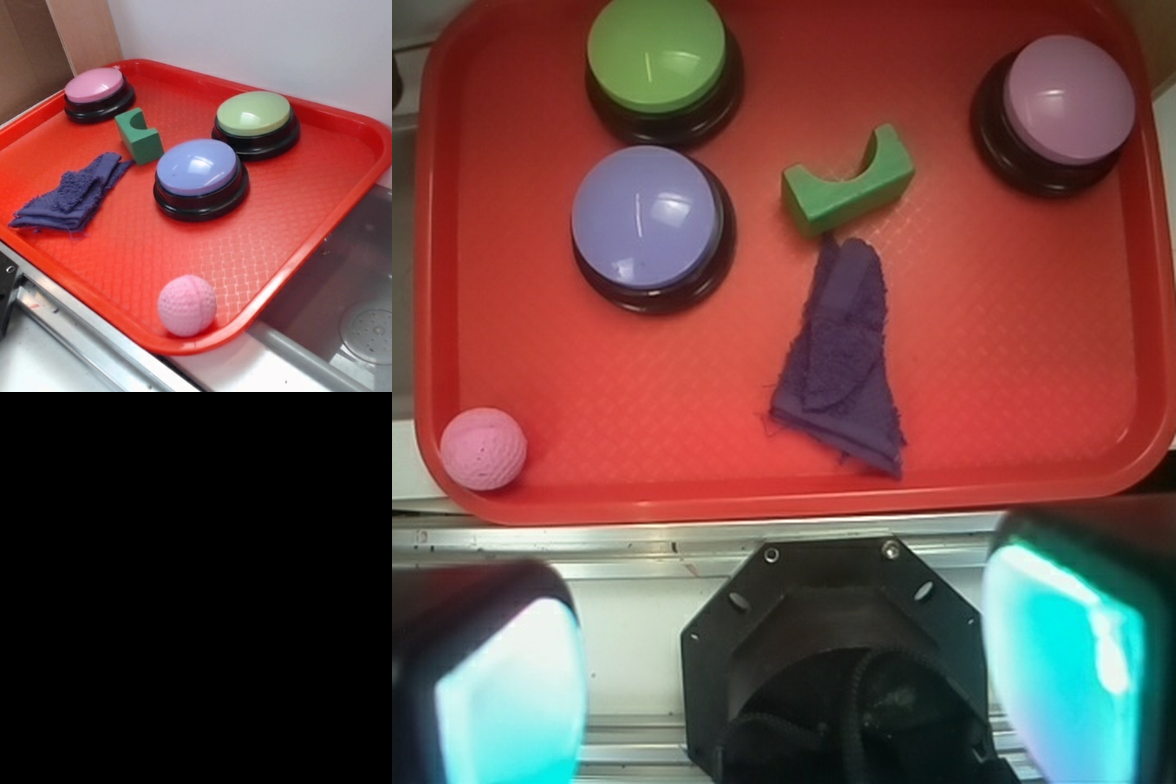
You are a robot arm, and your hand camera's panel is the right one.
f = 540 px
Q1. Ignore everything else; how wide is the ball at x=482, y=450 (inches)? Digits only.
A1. 1.6

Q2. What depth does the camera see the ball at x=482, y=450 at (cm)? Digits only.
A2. 25.4

